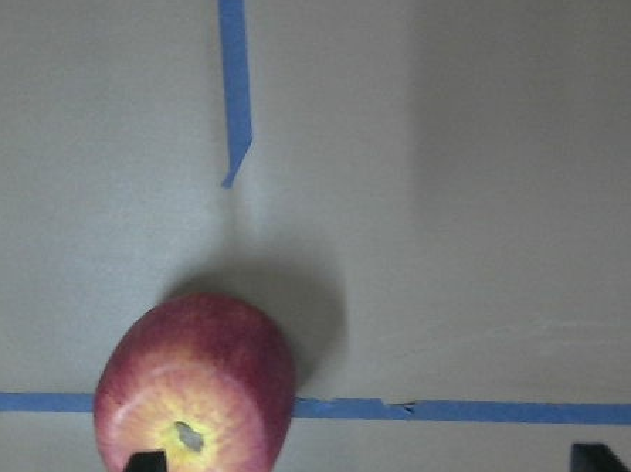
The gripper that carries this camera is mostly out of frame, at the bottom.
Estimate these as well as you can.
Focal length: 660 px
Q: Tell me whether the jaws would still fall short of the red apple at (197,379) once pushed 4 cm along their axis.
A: yep
